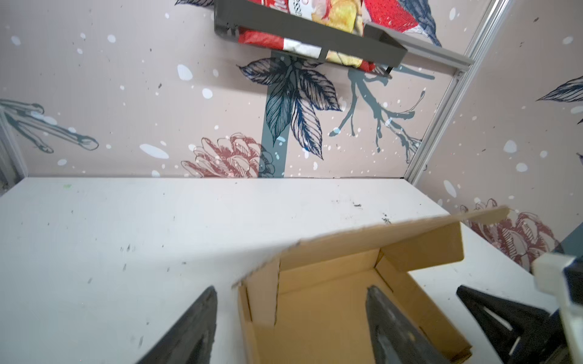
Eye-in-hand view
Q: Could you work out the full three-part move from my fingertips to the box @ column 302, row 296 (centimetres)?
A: You'd move 2.0cm right, 23.0cm down and 15.8cm forward.
